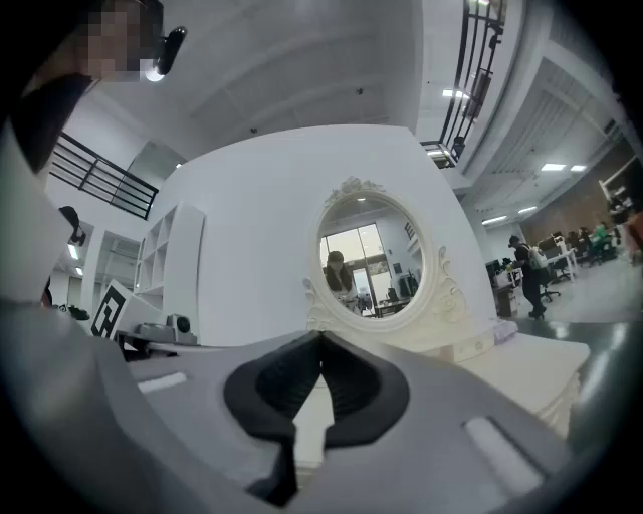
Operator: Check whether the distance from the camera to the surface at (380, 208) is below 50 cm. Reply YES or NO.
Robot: NO.
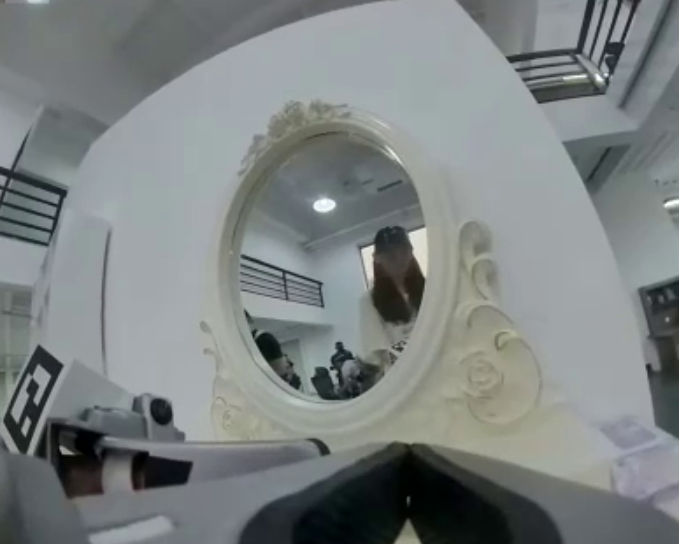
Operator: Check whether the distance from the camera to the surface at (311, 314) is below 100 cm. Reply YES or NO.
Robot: YES.
